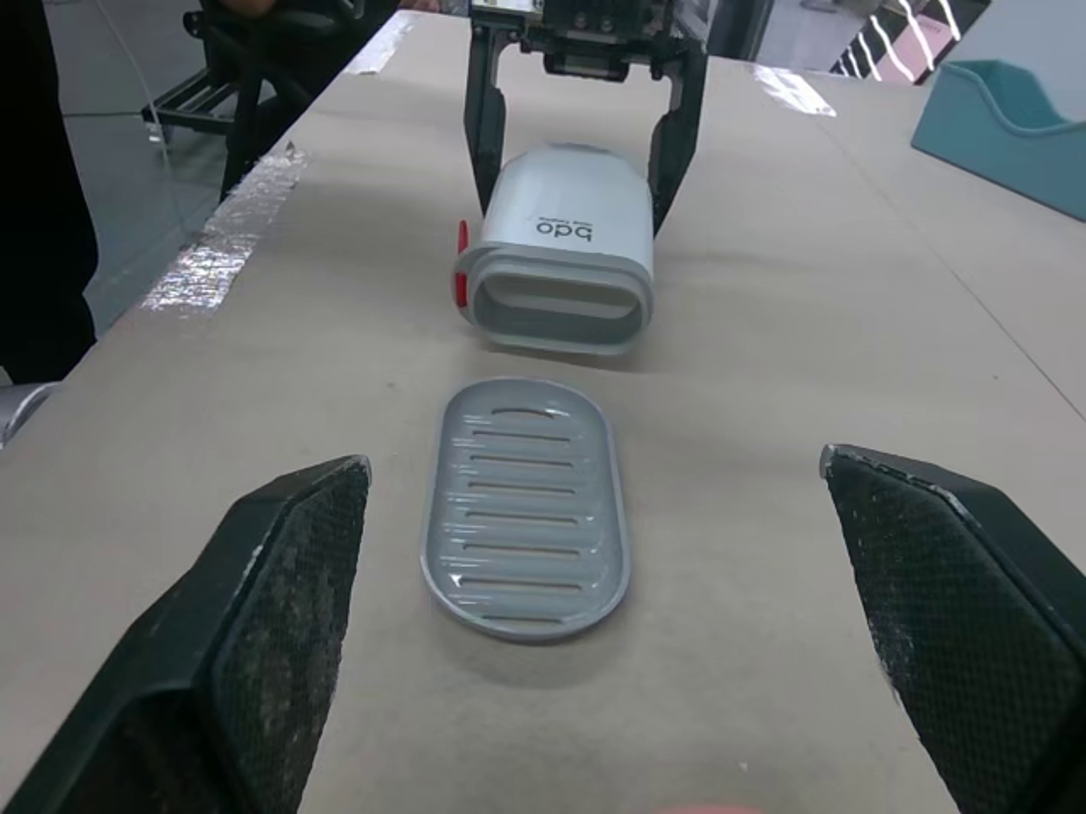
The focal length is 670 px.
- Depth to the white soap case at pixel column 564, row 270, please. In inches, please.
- 8.9 inches
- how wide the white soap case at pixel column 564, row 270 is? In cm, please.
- 6.2 centimetres
